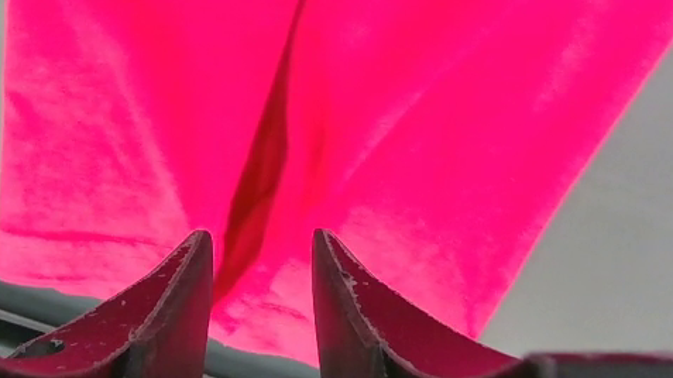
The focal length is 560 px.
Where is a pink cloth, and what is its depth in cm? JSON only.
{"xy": [374, 33], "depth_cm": 17.8}
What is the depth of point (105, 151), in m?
0.211
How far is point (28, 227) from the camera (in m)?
0.221
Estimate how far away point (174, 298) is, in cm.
9.5
